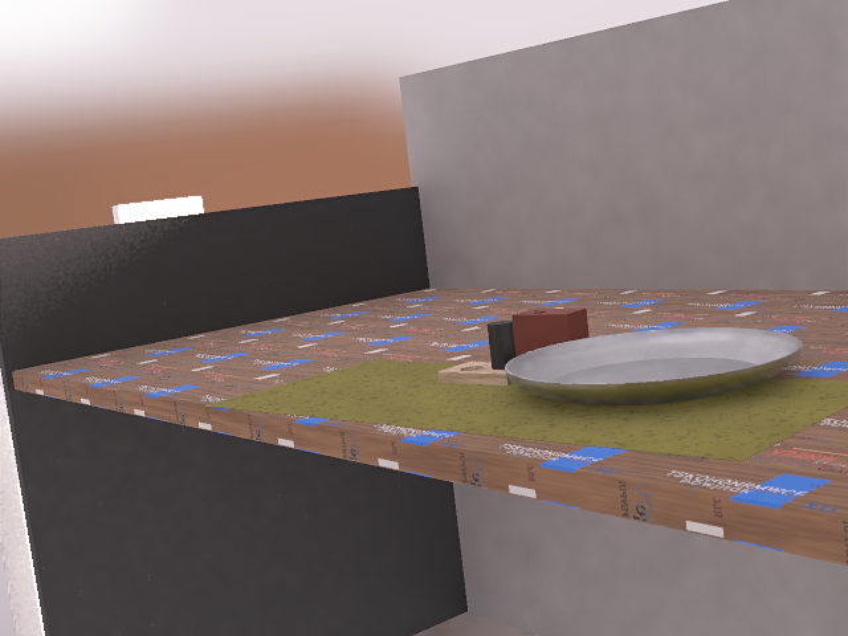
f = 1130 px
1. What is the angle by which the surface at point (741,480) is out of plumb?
90°
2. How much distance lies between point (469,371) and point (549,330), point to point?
5 in
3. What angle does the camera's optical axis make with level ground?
7°
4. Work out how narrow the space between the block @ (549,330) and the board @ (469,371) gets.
3 in
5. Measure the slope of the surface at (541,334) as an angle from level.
90°
